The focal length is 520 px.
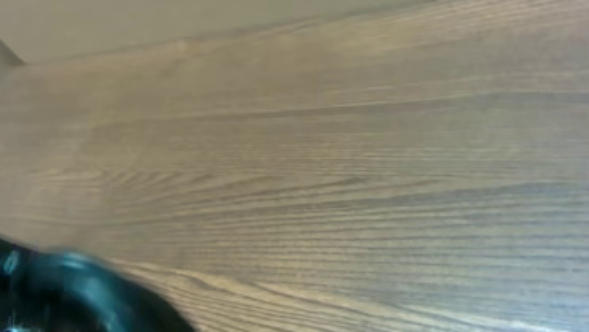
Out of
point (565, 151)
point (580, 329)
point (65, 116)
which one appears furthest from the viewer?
point (65, 116)

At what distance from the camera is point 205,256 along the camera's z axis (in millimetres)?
523

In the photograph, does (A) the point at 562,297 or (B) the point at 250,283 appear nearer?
(A) the point at 562,297

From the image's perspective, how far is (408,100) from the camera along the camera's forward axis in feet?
1.77

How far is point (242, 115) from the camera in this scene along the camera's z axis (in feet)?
2.08

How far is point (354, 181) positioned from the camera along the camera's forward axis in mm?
506

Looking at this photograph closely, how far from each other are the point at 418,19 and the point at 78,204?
48.5 cm

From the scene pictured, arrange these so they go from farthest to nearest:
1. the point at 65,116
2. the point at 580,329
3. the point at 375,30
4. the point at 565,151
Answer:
the point at 65,116 → the point at 375,30 → the point at 565,151 → the point at 580,329

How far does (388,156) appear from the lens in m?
0.51

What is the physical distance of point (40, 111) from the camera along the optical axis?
861mm

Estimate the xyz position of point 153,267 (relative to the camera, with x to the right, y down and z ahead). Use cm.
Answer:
(-15.2, 10.9, 54.4)

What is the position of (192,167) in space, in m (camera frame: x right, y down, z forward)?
(-0.123, 0.002, 0.615)

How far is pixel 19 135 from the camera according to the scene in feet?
2.77

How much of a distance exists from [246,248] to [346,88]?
0.709ft

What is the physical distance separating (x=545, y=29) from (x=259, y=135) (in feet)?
1.03

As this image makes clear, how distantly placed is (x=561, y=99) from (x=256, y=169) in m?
0.30

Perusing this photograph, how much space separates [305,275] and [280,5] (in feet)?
1.28

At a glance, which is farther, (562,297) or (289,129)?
(289,129)

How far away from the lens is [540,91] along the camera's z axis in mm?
484

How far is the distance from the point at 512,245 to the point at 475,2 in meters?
0.30

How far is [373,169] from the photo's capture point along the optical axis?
1.662 ft

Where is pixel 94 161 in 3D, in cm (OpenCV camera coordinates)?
(-28.2, -0.7, 70.7)

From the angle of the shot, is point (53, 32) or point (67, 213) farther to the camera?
point (53, 32)
